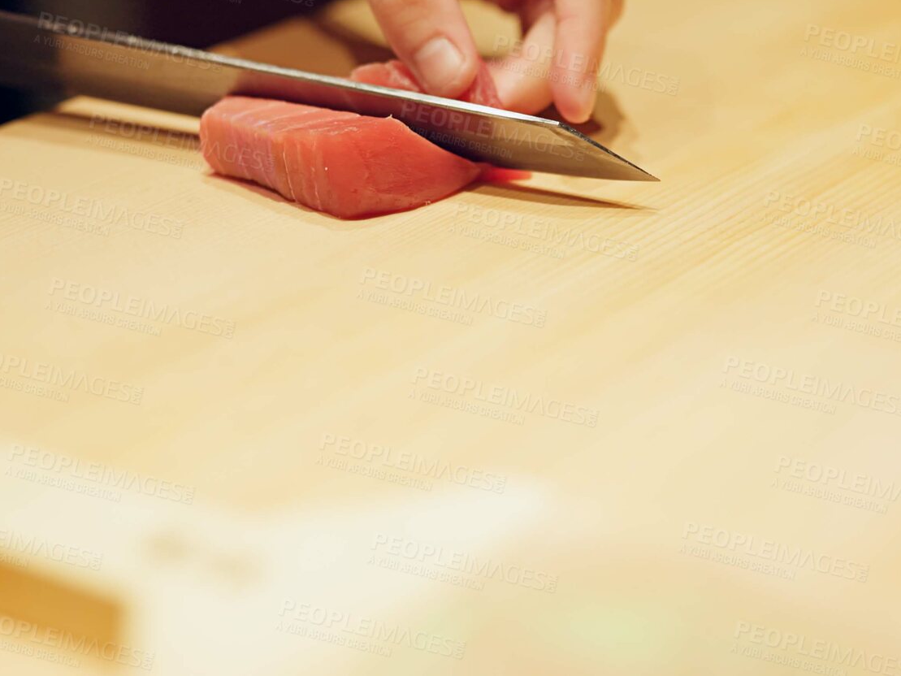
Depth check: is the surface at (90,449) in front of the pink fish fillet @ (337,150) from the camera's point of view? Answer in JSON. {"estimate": true}
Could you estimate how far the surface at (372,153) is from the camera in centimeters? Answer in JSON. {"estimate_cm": 65}
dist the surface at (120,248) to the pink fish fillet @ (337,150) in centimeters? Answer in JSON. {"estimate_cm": 8}
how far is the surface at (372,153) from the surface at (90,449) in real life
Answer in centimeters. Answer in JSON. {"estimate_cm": 15}
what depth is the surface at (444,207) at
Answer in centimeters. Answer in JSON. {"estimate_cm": 67}
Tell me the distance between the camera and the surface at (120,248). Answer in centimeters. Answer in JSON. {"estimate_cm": 64}
